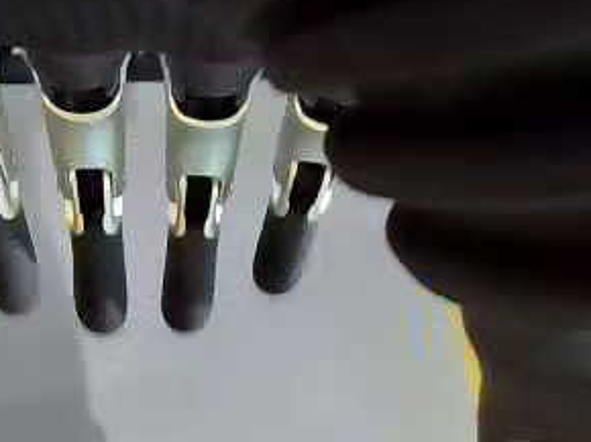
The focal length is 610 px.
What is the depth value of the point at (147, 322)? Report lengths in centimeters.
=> 79.2 cm
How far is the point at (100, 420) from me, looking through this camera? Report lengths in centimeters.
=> 71.8 cm
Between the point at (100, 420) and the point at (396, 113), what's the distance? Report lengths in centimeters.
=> 74.3 cm
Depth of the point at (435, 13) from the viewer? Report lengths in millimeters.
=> 56 mm
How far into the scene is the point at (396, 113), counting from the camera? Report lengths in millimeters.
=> 69 mm
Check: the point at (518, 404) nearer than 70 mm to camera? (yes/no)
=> No
